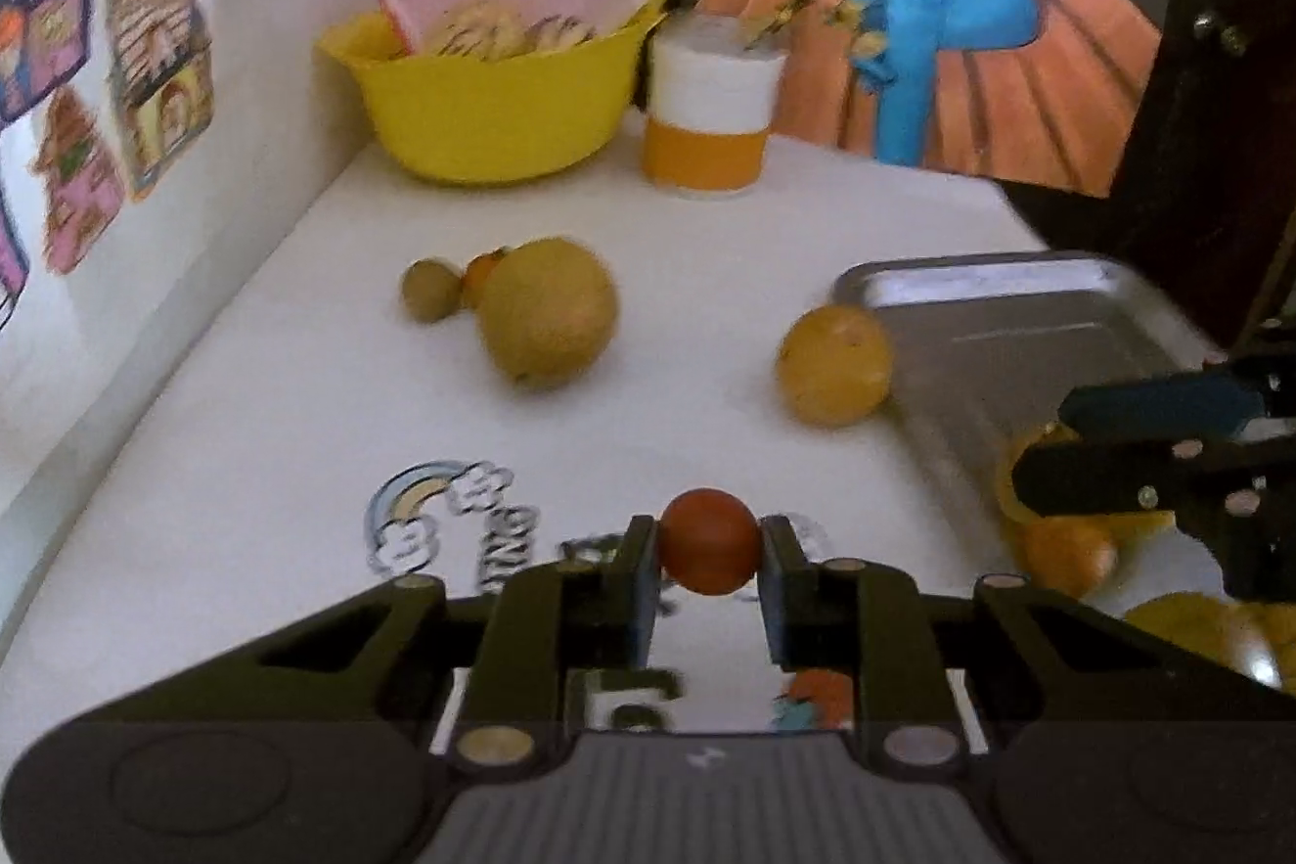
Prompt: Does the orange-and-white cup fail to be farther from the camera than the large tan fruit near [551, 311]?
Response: No

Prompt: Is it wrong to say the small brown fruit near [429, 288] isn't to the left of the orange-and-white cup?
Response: Yes

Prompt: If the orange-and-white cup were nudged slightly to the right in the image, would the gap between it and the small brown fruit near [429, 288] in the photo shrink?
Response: No

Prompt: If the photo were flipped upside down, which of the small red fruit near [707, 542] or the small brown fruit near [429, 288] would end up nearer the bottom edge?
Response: The small brown fruit

